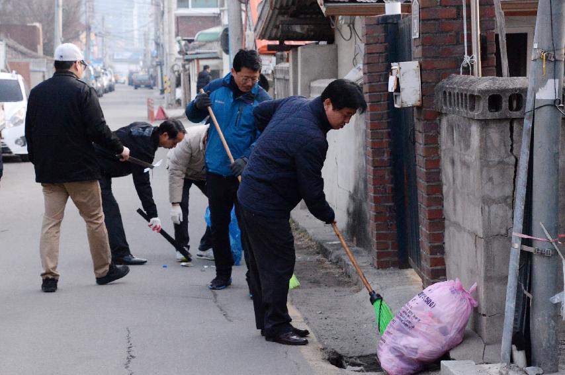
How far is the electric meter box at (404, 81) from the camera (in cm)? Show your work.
Opposite edges: (404, 61), (404, 108)
Actual span ≈ 31.4 cm
Apparent span = 108 − 61 = 47 px
Focal length ≈ 1330 px
Distance = focal length × actual span / apparent span = 1330 × 31.4 / 47 = 888.6 cm
